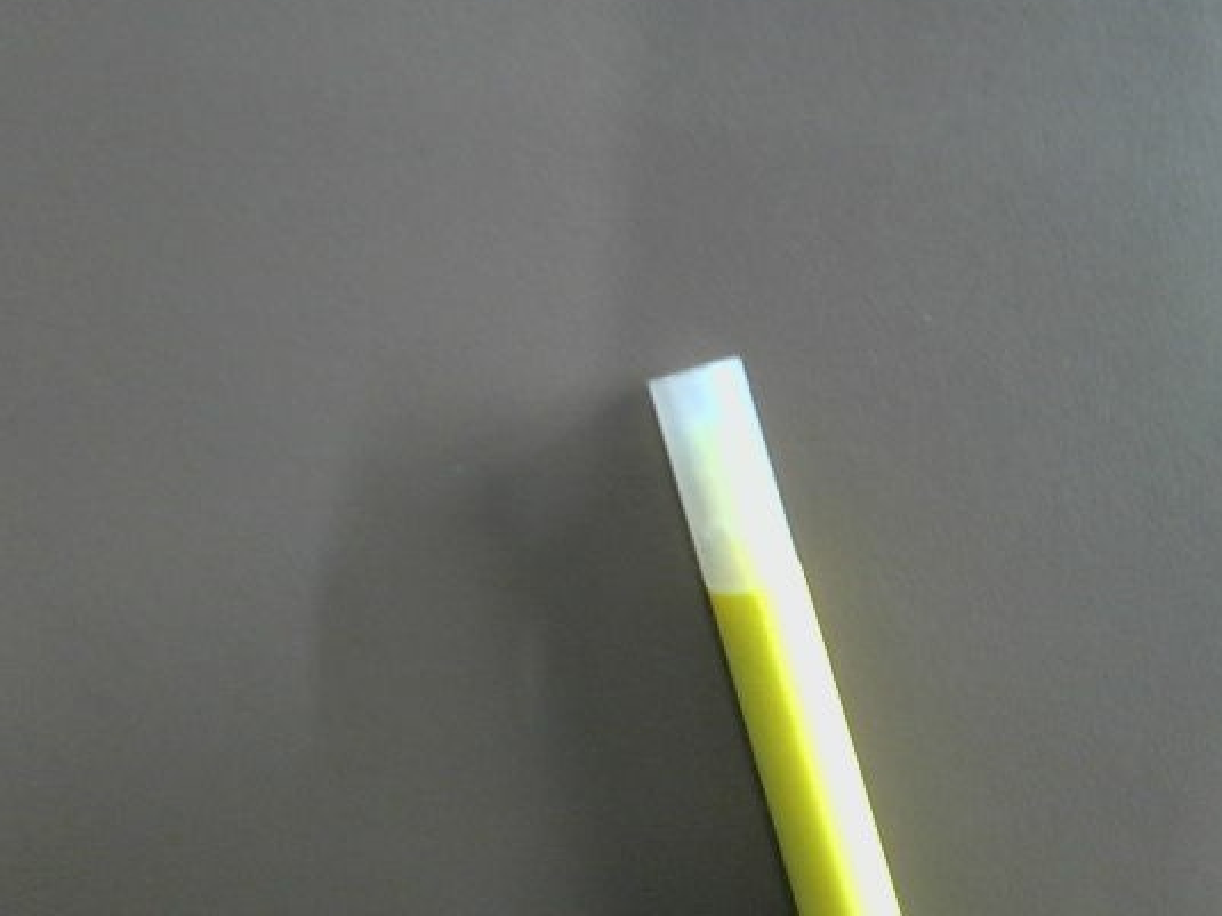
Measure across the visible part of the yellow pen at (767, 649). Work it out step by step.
Real span ≈ 1.6 cm
Edges: (724, 662), (820, 634)
Span in pixels = √((820 - 724)² + (662 - 634)²) = 100 px
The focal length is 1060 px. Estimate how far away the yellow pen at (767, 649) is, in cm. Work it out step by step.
Distance from the camera = focal length × real span / span in pixels = 1060 × 1.6 / 100 = 17.0 cm
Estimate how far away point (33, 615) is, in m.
0.175
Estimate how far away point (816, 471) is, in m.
0.177
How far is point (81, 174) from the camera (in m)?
0.175
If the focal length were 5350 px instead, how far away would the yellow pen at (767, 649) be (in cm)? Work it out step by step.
Distance from the camera = focal length × real span / span in pixels = 5350 × 1.6 / 100 = 85.6 cm
